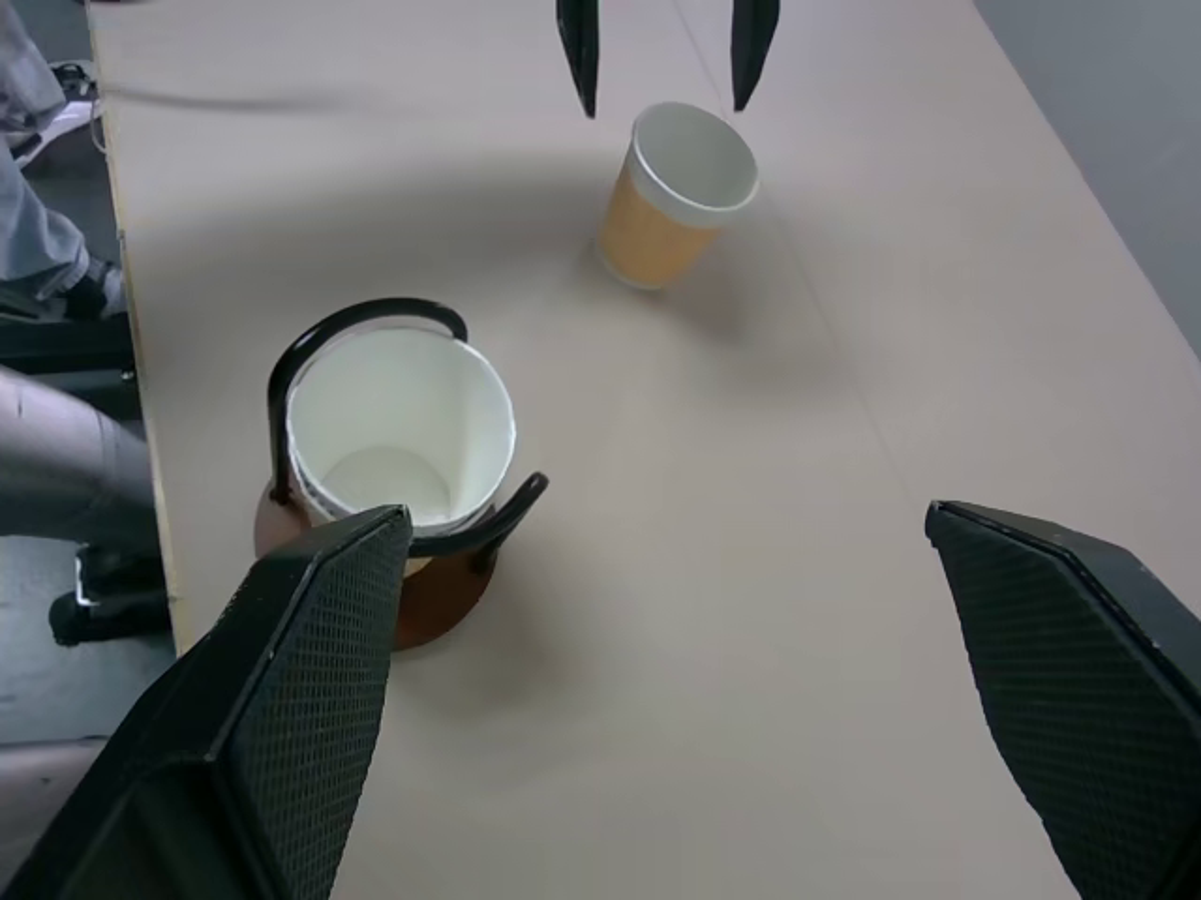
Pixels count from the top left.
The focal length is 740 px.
[request] Give the true size of the cup at column 689, row 173 along its longest axis. A rough figure will do.
[reply] approx. 101 millimeters
[request] How much jaw opening does the cup at column 689, row 173 require? A rough figure will do.
[reply] approx. 66 millimeters
